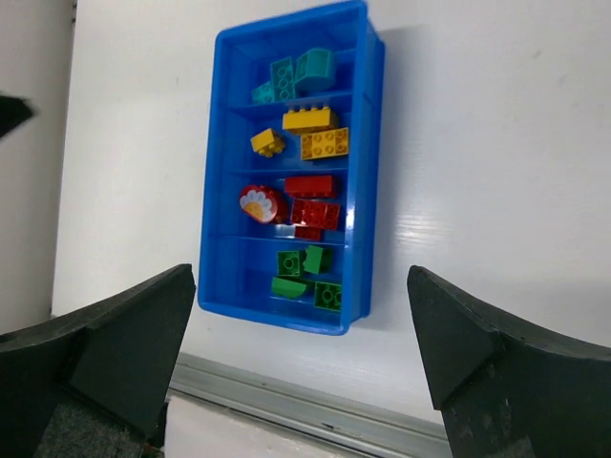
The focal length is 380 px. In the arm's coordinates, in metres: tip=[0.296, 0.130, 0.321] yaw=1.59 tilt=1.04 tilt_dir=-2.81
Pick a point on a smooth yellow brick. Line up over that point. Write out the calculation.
Smooth yellow brick: at (268, 143)
Where the gripper would land: (435, 266)
Error right in the picture ≈ -0.193 m
Error up in the picture ≈ 0.155 m
Picture right, in the arm's axes = (cos(yaw), sin(yaw)) = (cos(1.59), sin(1.59)) = (-0.019, 1.000)
Picture up, in the arm's axes = (-sin(yaw), cos(yaw)) = (-1.000, -0.019)
Move = error right × picture right + error up × picture up = -0.193 × (-0.019, 1.000) + 0.155 × (-1.000, -0.019) = (-0.151, -0.196) m
Goal = tip + move = (0.296, 0.130) + (-0.151, -0.196) = (0.145, -0.066) m
Distance to move = √((-0.151)² + (-0.196)²) = 0.247 m
Lined up before moving (within 0.02 m)? 0.247 ≥ 0.02, so no
